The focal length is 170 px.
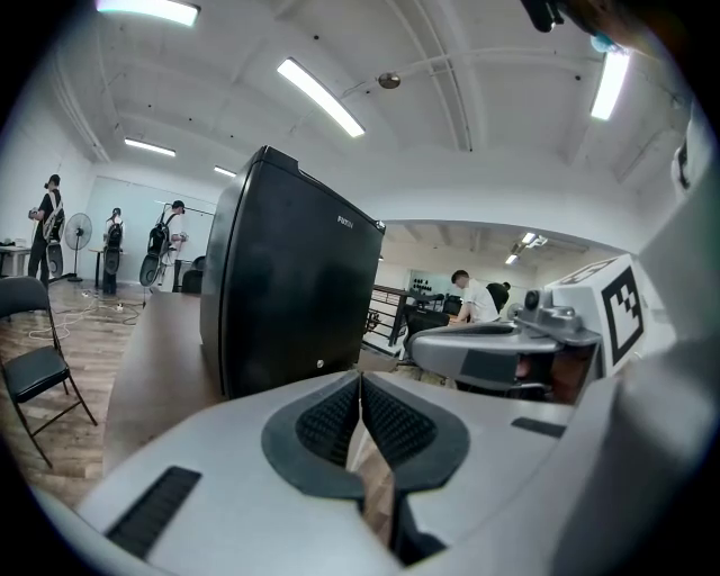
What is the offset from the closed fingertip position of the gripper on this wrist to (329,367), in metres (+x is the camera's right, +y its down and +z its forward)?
(-0.094, 0.165, 0.329)

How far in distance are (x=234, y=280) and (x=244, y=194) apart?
5.44 inches

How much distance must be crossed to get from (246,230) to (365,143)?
3.80 metres

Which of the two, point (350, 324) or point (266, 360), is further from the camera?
point (350, 324)

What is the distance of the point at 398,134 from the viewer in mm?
2359

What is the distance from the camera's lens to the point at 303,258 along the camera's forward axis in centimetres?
31.3

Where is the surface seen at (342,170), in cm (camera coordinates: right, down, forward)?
(-42.5, -279.3, 354.8)

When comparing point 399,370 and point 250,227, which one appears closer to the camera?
point 250,227

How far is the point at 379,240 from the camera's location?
0.53 meters

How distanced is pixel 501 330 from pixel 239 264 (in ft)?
1.10

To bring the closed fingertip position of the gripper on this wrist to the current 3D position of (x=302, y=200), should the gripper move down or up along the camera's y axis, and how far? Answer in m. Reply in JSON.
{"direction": "up", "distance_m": 0.213}

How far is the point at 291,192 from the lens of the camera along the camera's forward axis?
263 millimetres

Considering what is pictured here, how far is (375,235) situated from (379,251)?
6.2cm

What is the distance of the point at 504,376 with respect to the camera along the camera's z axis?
7.9 cm

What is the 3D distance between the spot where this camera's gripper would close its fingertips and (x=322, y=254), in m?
0.28

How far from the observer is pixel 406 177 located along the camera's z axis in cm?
271.5

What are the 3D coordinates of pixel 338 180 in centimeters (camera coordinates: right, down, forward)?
(-53.8, -258.2, 366.1)

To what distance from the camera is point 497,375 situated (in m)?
0.08

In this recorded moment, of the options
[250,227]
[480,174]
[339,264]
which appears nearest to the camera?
[250,227]

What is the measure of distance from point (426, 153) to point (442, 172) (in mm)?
514

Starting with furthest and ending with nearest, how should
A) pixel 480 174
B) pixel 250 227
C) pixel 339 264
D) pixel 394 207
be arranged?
1. pixel 394 207
2. pixel 480 174
3. pixel 339 264
4. pixel 250 227

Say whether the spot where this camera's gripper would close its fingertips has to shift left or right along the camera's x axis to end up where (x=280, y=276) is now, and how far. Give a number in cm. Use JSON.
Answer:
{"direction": "left", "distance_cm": 14.9}

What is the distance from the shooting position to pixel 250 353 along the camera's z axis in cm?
25.9

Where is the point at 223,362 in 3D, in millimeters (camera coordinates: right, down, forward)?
(-241, 132, 238)

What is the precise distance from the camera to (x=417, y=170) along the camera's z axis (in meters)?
2.58

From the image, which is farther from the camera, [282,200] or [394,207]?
[394,207]

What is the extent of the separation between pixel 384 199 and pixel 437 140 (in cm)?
144.2
